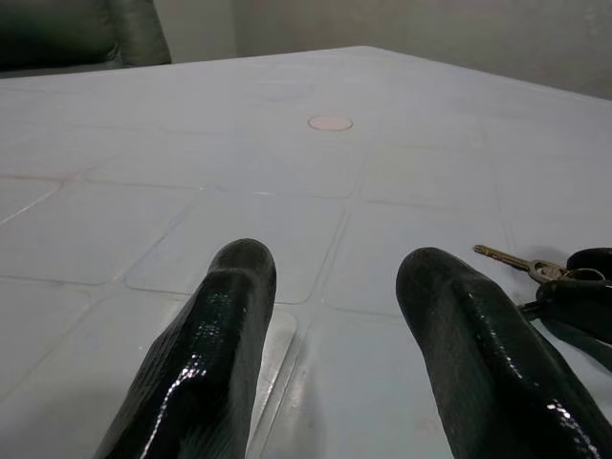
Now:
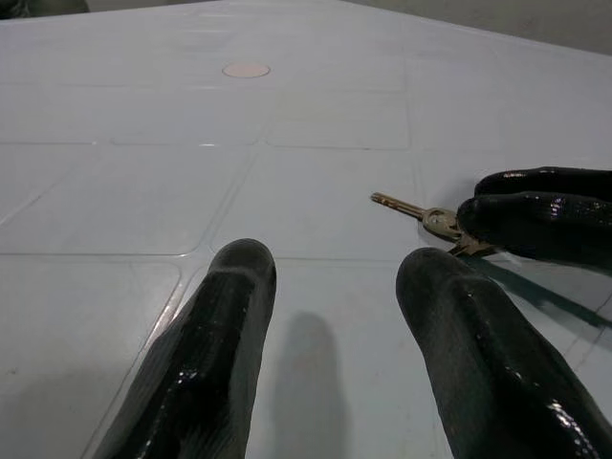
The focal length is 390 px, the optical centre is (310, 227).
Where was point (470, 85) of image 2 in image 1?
[553, 148]
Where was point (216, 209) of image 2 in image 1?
[322, 261]
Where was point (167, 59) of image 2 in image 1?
[256, 109]
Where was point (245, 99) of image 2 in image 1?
[333, 152]
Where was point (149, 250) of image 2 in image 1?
hidden
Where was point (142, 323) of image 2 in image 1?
[269, 369]
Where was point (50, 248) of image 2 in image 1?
[178, 287]
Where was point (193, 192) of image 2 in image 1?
[298, 243]
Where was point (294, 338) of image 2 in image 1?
[414, 398]
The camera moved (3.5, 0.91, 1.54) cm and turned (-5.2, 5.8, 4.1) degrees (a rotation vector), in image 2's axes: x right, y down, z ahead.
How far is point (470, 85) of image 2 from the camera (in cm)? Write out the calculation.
In image 1: (553, 148)
Lens distortion: small
With the camera's turn undone = (553, 148) rotated by (5.2, -5.8, -4.1) degrees = (499, 100)
Disparity in x = 499 - 470 = 29 px
Pixels from centre = 499 - 310 = 189 px
Depth = (focal length * move right - pixels from centre * move ahead) / disparity = (390 * 3.5 - 189 * 1.54) / 29 = (1365 - 291.06) / 29 = 1073.94 / 29 = 37.0 cm
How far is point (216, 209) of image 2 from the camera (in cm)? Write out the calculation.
In image 1: (322, 261)
Lens distortion: small
With the camera's turn undone = (322, 261) rotated by (5.2, -5.8, -4.1) degrees = (284, 226)
Disparity in x = 284 - 216 = 68 px
Pixels from centre = 284 - 310 = -26 px
Depth = (focal length * move right - pixels from centre * move ahead) / disparity = (390 * 3.5 - (-26) * 1.54) / 68 = (1365 - (-40.04)) / 68 = 1405.04 / 68 = 20.7 cm
